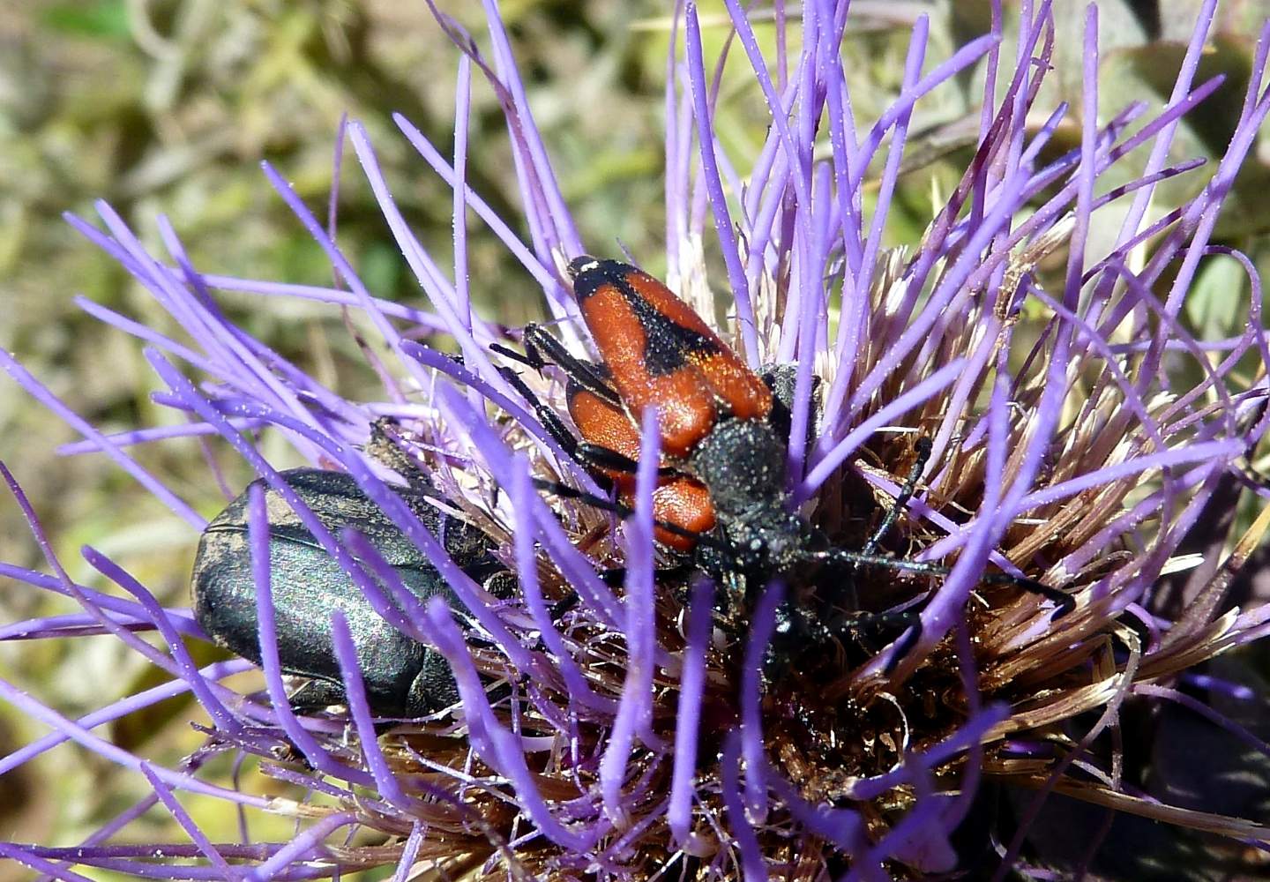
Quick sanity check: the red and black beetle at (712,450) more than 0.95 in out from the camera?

Yes.

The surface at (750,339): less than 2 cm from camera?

No.

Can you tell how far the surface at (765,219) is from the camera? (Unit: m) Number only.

0.051

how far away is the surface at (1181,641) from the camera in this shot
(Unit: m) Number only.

0.045

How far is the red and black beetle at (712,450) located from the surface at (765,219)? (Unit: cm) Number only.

0.8

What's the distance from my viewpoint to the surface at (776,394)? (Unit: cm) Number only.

4.9

